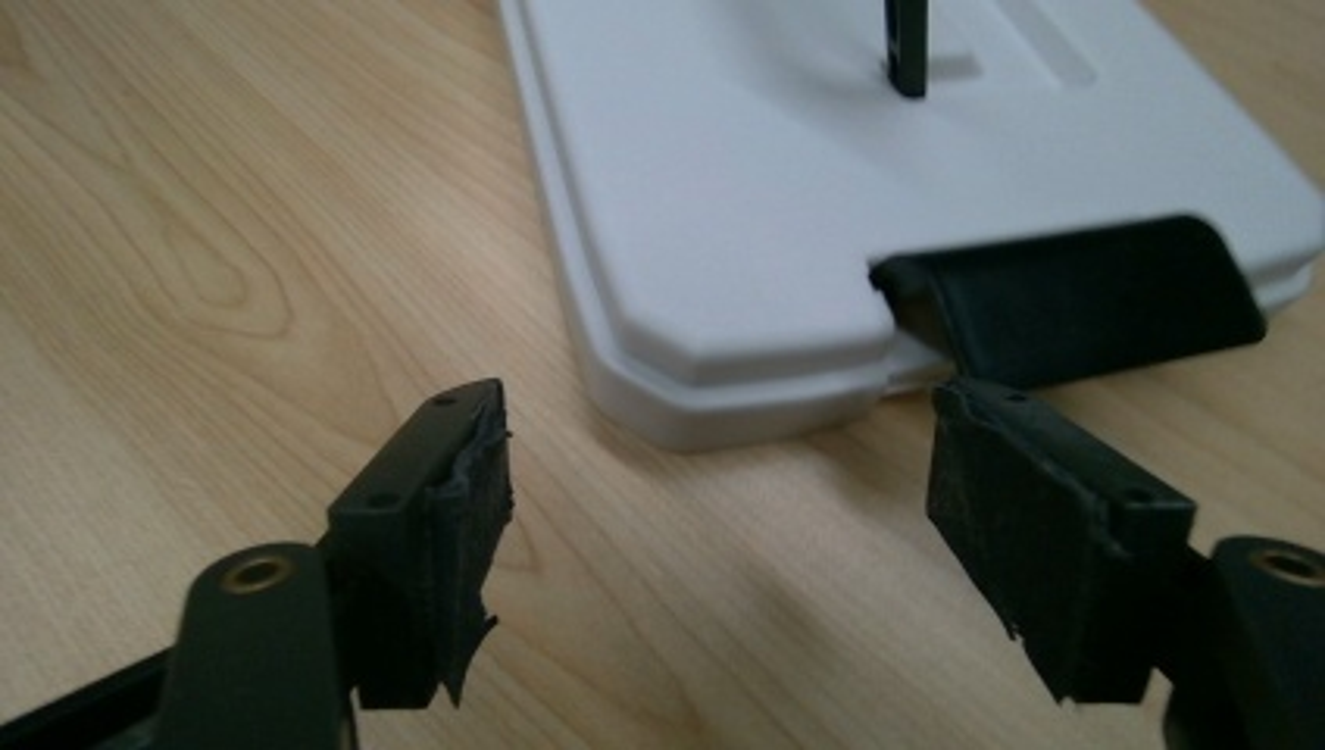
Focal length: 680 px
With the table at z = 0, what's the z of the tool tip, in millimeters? I'd estimate 32 mm.
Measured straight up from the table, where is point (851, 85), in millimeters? Its height is 29 mm.
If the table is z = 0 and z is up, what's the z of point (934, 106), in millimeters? Its height is 30 mm.
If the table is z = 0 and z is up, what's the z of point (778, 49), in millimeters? Its height is 29 mm.
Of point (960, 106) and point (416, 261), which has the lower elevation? It's point (416, 261).
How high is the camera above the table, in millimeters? The camera is at 131 mm.
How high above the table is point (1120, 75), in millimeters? It's 29 mm up.
